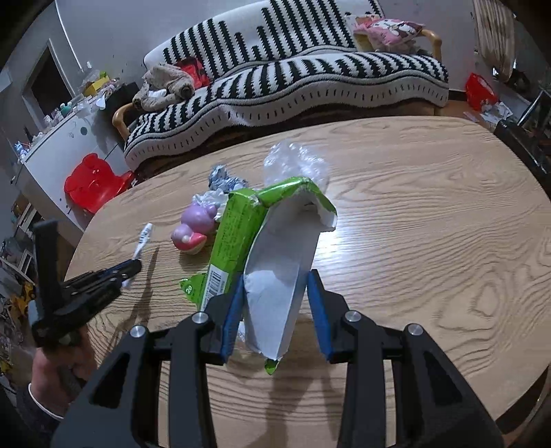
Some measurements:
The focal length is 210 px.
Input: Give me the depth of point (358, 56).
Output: Looks like 633 mm.
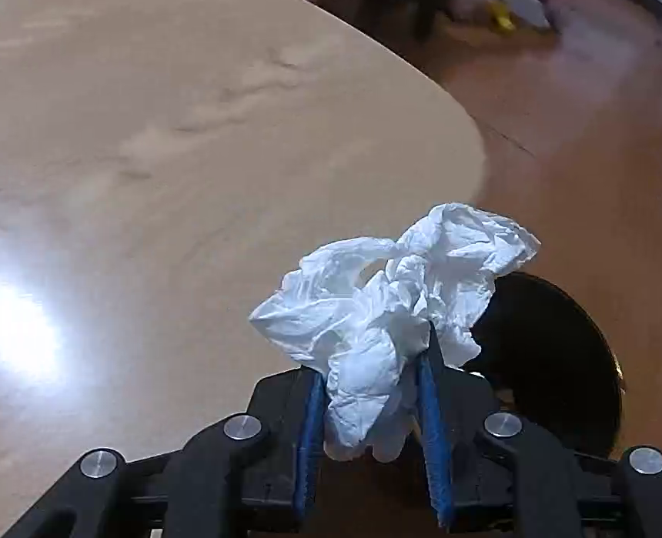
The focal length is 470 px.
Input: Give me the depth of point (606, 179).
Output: Looks like 1021 mm.
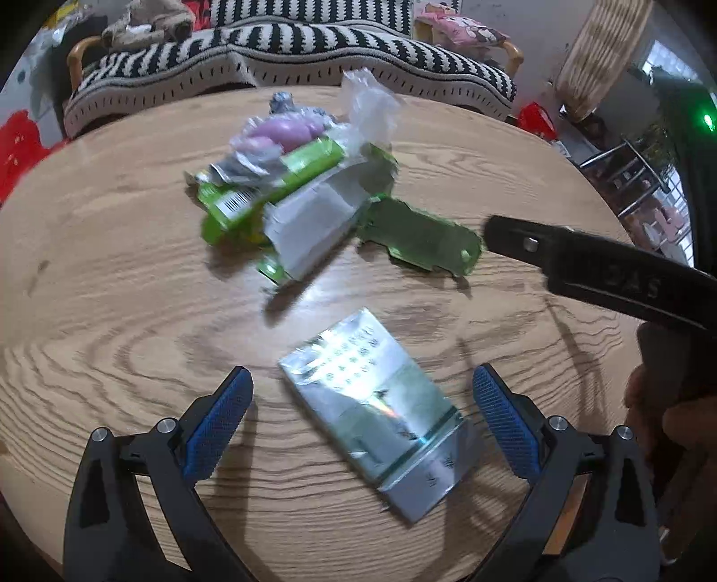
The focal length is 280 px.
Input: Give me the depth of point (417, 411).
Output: Looks like 119 mm.
